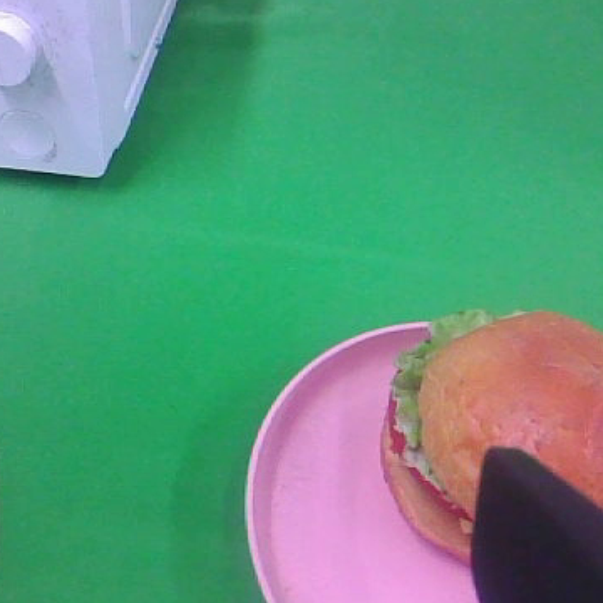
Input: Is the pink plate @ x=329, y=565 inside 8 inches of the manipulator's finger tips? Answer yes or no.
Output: no
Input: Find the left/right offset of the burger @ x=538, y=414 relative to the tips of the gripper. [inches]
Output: 4.4 inches to the right
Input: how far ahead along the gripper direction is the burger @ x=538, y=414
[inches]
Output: 6.5 inches
